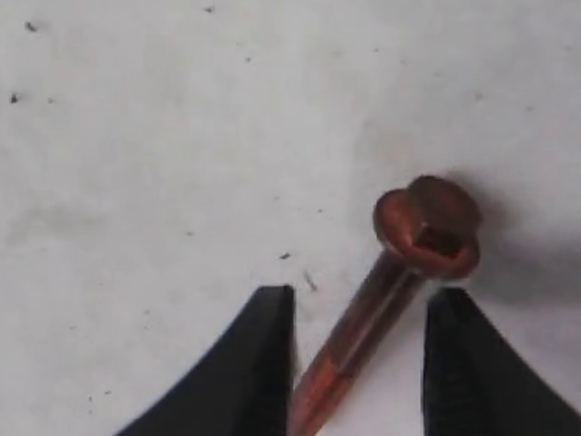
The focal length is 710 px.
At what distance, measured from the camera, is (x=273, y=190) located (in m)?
0.151

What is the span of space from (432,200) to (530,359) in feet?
0.126

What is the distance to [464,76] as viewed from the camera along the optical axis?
0.394 feet

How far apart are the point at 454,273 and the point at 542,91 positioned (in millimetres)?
34

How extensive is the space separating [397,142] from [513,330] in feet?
0.136

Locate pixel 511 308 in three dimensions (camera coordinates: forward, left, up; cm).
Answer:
(13.2, -4.1, -1.7)

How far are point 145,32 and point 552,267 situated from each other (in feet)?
0.311

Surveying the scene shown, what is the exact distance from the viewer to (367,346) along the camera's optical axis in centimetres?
14.1

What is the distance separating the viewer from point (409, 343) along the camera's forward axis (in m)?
0.147

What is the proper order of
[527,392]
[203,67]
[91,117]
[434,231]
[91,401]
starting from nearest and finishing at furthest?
1. [527,392]
2. [434,231]
3. [203,67]
4. [91,117]
5. [91,401]

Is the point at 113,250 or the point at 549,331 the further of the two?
the point at 113,250

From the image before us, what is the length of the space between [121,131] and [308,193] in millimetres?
49

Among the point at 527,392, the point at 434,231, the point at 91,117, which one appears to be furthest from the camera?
the point at 91,117

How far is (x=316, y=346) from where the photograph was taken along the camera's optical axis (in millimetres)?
161

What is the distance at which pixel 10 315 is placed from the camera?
0.214 meters

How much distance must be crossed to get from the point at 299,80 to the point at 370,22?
19 millimetres

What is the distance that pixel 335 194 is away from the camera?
14.3 cm

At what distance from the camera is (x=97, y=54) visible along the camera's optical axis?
16.1cm

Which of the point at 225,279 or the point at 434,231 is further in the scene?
the point at 225,279

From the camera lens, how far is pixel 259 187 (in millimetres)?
152

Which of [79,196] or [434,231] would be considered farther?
[79,196]

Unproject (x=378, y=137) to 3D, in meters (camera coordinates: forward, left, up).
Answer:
(0.133, -0.017, 0.015)

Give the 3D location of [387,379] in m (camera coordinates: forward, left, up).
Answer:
(0.154, -0.021, -0.034)
